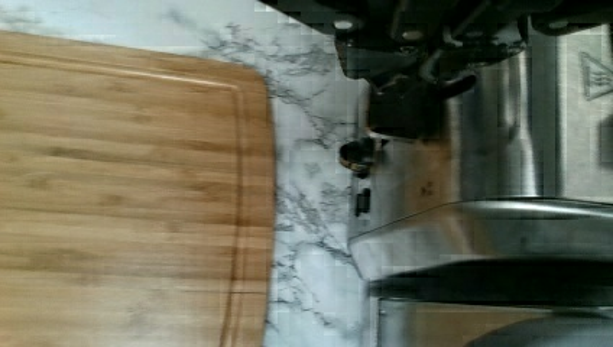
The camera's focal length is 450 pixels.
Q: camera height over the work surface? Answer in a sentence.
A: The camera is at 33.1 cm.
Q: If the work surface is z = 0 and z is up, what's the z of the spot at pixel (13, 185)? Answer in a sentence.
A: It's 2.0 cm up.
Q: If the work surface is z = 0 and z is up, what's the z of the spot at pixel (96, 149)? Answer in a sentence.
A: Its height is 2.0 cm.
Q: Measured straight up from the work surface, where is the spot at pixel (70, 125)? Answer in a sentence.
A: It's 2.0 cm up.
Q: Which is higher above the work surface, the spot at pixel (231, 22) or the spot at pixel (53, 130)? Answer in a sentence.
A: It's the spot at pixel (53, 130).
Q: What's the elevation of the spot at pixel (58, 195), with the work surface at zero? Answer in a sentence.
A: It's 2.0 cm up.
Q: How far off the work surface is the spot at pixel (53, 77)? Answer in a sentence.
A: Its height is 2.0 cm.
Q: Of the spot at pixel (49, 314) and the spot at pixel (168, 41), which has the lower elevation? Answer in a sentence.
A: It's the spot at pixel (168, 41).
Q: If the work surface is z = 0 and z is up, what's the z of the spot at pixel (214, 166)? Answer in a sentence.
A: Its height is 1.9 cm.
